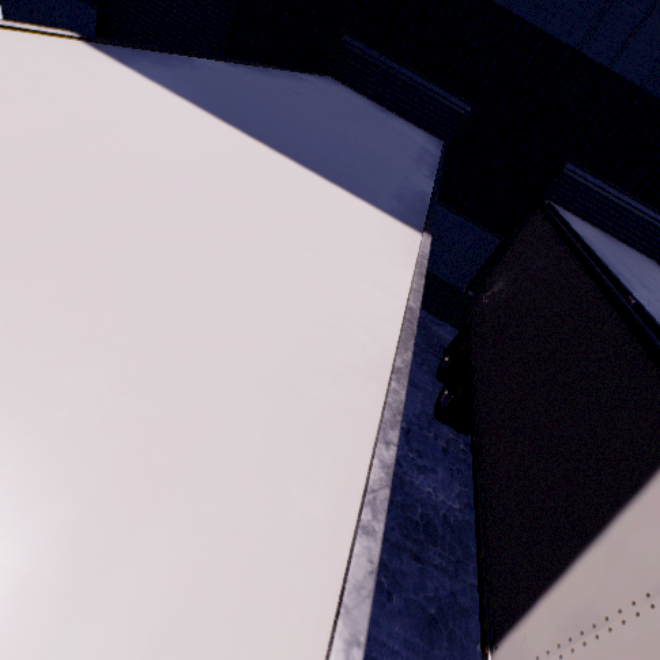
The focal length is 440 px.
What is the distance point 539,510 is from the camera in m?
4.14

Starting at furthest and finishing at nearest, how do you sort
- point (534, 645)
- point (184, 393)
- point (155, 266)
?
point (534, 645)
point (155, 266)
point (184, 393)

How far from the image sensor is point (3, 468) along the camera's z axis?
76 cm

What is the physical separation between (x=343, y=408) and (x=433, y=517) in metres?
6.11

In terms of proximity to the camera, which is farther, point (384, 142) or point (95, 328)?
point (384, 142)

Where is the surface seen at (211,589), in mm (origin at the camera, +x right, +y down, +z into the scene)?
(-196, 432, 755)

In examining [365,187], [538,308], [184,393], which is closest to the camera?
[184,393]

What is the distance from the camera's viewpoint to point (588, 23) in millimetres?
7001

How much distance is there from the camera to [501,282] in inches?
334

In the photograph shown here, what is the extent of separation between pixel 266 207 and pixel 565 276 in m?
5.38

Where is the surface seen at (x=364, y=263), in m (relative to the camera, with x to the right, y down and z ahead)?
(0.17, -0.33, 2.08)

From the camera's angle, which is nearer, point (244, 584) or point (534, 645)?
point (244, 584)

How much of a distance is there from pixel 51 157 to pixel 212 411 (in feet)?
4.01

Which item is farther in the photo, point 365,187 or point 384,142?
point 384,142

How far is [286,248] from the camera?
6.05 feet

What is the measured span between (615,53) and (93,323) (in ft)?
30.9

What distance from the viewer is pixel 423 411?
8.37 metres

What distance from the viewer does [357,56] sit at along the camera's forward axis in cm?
845

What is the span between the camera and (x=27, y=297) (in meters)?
1.05

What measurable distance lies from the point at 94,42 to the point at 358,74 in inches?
271

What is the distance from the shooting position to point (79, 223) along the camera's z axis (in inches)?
53.3

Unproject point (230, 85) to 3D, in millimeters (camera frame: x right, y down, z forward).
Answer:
(-884, -2200, 3837)

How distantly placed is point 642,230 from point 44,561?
10.8 metres
